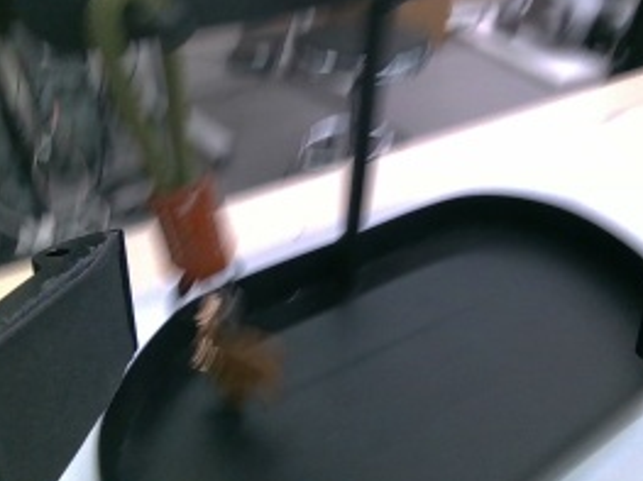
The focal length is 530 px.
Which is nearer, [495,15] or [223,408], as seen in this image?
[223,408]

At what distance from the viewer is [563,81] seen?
2.114m

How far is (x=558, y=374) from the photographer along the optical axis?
0.262 m

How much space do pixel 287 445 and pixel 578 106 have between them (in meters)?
0.450

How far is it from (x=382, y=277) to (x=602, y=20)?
2534mm

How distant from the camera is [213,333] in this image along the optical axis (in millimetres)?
231

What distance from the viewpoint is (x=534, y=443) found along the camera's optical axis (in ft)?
0.771

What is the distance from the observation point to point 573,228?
1.055 feet

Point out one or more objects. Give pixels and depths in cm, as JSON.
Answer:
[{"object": "hook", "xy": [111, 25], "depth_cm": 13.9}, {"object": "small brown charm", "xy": [235, 355], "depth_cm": 22.9}]

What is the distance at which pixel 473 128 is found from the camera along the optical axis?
1.624ft

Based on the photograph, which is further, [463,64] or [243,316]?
[463,64]

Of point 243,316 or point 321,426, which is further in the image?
point 243,316

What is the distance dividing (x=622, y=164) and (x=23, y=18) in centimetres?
43.9

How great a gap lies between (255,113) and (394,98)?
0.538 metres

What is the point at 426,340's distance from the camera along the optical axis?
28.1 cm

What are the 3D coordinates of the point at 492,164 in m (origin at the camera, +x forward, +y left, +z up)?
(0.439, -0.144, 0.064)

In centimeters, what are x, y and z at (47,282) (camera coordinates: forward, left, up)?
(7.0, 3.6, -0.5)

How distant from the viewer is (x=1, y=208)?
1509mm
